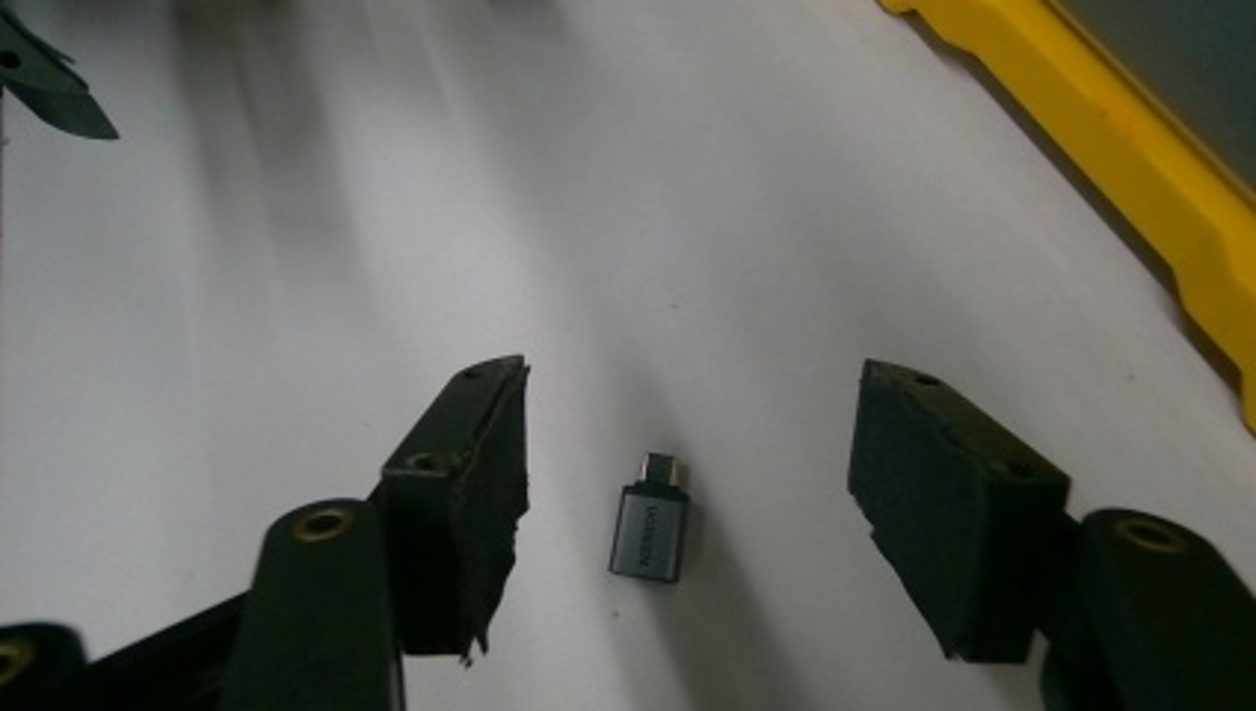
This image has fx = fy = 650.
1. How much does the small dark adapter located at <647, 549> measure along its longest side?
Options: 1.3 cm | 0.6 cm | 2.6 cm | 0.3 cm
2.6 cm
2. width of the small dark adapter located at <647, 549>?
1.3 cm
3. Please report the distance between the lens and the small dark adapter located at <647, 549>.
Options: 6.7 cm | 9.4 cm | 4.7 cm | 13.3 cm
13.3 cm
